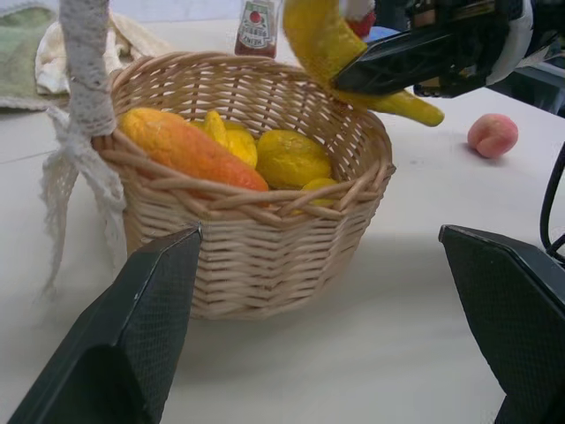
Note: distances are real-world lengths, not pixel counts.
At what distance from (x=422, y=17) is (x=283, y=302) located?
178mm

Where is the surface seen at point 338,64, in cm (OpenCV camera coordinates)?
(3.0, -8.0, 18.7)

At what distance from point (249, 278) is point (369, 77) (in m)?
0.12

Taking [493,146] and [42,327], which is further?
[493,146]

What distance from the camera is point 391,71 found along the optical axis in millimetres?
182

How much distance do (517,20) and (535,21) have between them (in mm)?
17

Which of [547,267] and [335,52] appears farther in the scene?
[335,52]

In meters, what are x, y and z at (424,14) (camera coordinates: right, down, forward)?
(0.078, -0.109, 0.188)

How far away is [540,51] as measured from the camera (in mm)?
195

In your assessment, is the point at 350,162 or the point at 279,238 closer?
the point at 279,238

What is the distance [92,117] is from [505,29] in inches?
8.29

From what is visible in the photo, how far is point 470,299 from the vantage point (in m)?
0.09

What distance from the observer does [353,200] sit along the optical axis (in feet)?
0.59

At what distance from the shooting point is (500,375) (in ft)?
0.24

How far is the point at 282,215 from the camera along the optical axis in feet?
0.53

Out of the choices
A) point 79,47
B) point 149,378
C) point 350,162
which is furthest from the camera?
point 350,162

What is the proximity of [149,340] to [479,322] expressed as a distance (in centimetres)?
7.4

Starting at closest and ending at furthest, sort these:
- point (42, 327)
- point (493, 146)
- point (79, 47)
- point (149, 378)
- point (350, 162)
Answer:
point (149, 378) → point (79, 47) → point (42, 327) → point (350, 162) → point (493, 146)

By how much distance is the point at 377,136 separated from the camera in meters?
0.24

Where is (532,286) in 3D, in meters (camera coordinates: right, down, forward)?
(0.047, 0.014, 0.065)

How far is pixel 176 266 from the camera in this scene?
0.08 metres

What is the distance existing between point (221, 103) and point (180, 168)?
0.14 metres

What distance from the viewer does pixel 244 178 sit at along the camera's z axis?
7.82 inches
